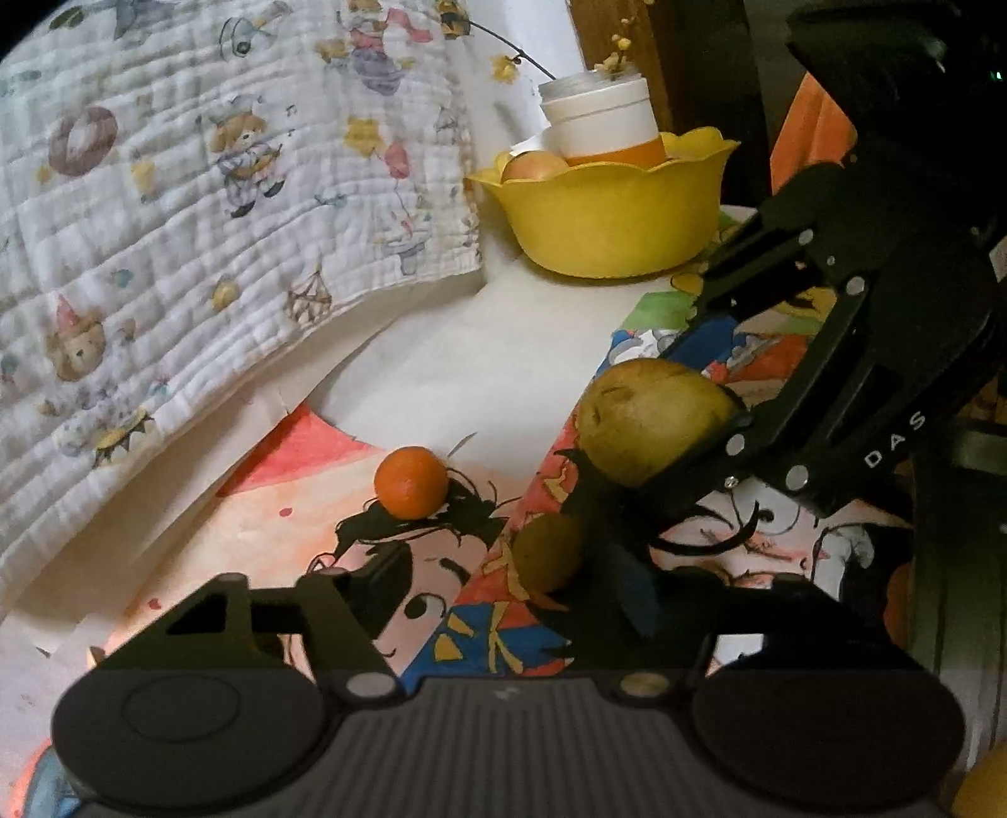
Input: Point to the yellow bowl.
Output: (610, 213)
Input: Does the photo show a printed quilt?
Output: yes
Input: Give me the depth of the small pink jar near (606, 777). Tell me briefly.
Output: I don't see the small pink jar anywhere in the frame.
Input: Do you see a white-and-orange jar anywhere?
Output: yes
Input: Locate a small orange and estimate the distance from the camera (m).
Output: (411, 481), 0.199 m
